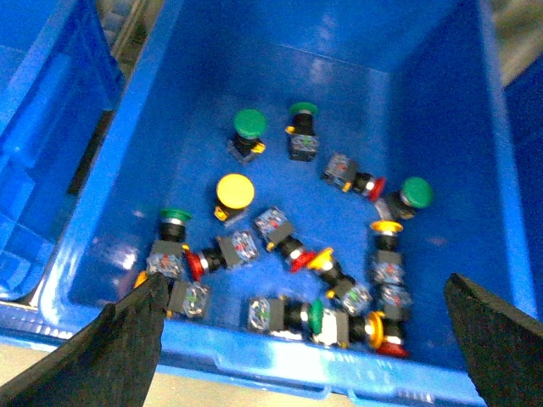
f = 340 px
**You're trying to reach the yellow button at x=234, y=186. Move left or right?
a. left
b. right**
a

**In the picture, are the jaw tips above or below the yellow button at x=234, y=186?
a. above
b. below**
b

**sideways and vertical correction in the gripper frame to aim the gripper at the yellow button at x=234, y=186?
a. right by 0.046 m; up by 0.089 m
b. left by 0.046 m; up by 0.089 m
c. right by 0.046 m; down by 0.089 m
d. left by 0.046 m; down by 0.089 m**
d

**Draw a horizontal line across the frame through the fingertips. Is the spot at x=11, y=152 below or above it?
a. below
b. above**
b

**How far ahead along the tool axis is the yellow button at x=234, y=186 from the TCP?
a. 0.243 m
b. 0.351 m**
a

